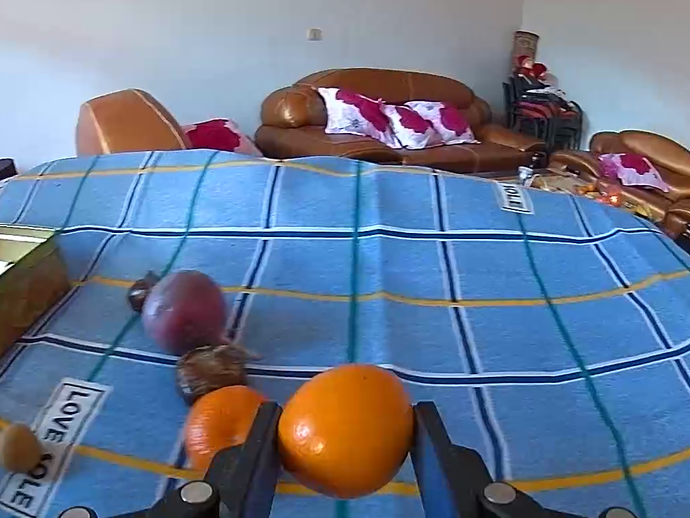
Shifting my gaze from the small round orange citrus fruit seen at column 348, row 421 to the purple round fruit seen at column 183, row 312 in this shot, do my eyes move left or right? left
After the wrist spins the camera half a turn around its viewing axis, where would the purple round fruit seen at column 183, row 312 be relative to the small round orange citrus fruit seen at column 348, row 421: right or left? right
In a horizontally flipped print of this photo, which half, left or right, should you tell a friend to check for the part of the blue checked cloth seen at column 637, row 360? left
